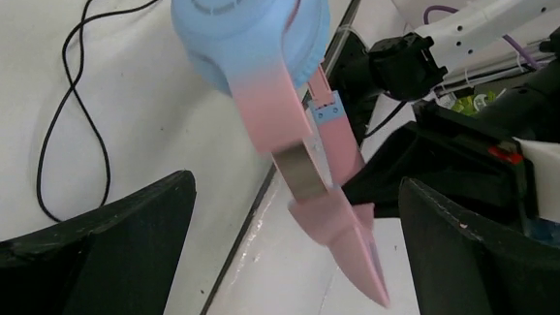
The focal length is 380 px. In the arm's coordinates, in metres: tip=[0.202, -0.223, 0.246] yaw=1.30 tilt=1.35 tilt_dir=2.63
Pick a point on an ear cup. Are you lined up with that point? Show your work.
Ear cup: pixel (250, 8)
Going straight down, the gripper lands at: (90, 231)
Error right in the image ≈ -0.019 m (as if seen from straight overhead; perspective puts the point's pixel right of the landing spot)
Error up in the image ≈ 0.080 m
Image right, in the arm's axes = (cos(yaw), sin(yaw)) = (cos(1.30), sin(1.30)) = (0.267, 0.964)
Image up, in the arm's axes = (-sin(yaw), cos(yaw)) = (-0.964, 0.267)
Move = error right * image right + error up * image up = -0.019 * (0.267, 0.964) + 0.080 * (-0.964, 0.267) = (-0.082, 0.003) m
New position = tip + move = (0.202, -0.223) + (-0.082, 0.003) = (0.120, -0.220) m
Distance to move = sqrt((-0.082)^2 + 0.003^2) = 0.082 m
Lined up (within 0.02 m)? 0.082 >= 0.02, so no
